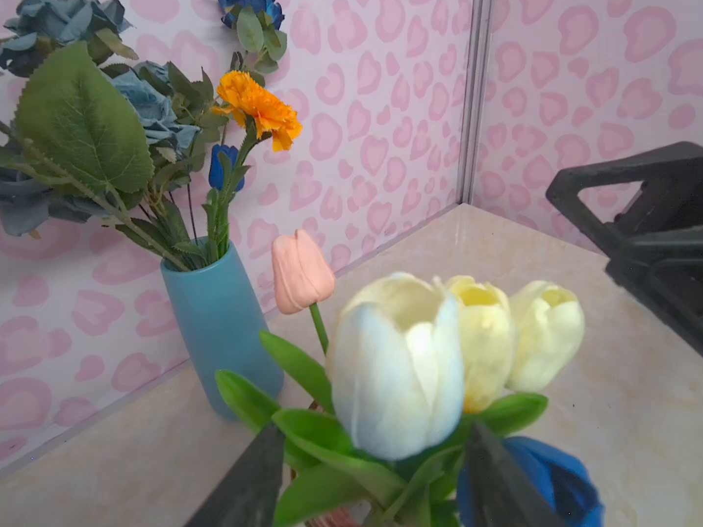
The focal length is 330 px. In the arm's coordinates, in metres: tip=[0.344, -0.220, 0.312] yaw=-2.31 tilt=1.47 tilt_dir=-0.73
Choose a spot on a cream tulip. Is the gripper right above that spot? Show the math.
Cream tulip: at (546, 306)
Going straight down, the gripper lands: below the image
Offset right in the image: about 0.066 m
Offset up in the image: about 0.039 m
Image right, in the arm's axes = (cos(yaw), sin(yaw)) = (cos(-2.31), sin(-2.31)) = (-0.674, -0.739)
Image up, in the arm's axes = (-sin(yaw), cos(yaw)) = (0.739, -0.674)
Move = offset right * image right + offset up * image up = 0.066 * (-0.674, -0.739) + 0.039 * (0.739, -0.674) = (-0.016, -0.075) m
New position = tip + move = (0.344, -0.220) + (-0.016, -0.075) = (0.328, -0.295) m
Length of the move = sqrt((-0.016)^2 + (-0.075)^2) = 0.077 m
Lined up (within 0.02 m)? 0.077 >= 0.02, so no
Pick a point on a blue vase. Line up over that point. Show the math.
Blue vase: at (215, 306)
Going straight down, the gripper lands: below the image
Offset right in the image: about -0.166 m
Offset up in the image: about 0.209 m
Image right, in the arm's axes = (cos(yaw), sin(yaw)) = (cos(-2.31), sin(-2.31)) = (-0.674, -0.739)
Image up, in the arm's axes = (-sin(yaw), cos(yaw)) = (0.739, -0.674)
Move = offset right * image right + offset up * image up = -0.166 * (-0.674, -0.739) + 0.209 * (0.739, -0.674) = (0.266, -0.018) m
New position = tip + move = (0.344, -0.220) + (0.266, -0.018) = (0.610, -0.238) m
Length of the move = sqrt(0.266^2 + (-0.018)^2) = 0.267 m
Lined up before moving (within 0.02 m)? 0.267 >= 0.02, so no
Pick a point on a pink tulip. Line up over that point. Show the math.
Pink tulip: at (304, 278)
Going straight down, the gripper lands: below the image
Offset right in the image: about -0.036 m
Offset up in the image: about 0.089 m
Image right, in the arm's axes = (cos(yaw), sin(yaw)) = (cos(-2.31), sin(-2.31)) = (-0.674, -0.739)
Image up, in the arm's axes = (-sin(yaw), cos(yaw)) = (0.739, -0.674)
Move = offset right * image right + offset up * image up = -0.036 * (-0.674, -0.739) + 0.089 * (0.739, -0.674) = (0.090, -0.033) m
New position = tip + move = (0.344, -0.220) + (0.090, -0.033) = (0.434, -0.253) m
Length of the move = sqrt(0.090^2 + (-0.033)^2) = 0.096 m
Lined up before moving (within 0.02 m)? 0.096 >= 0.02, so no
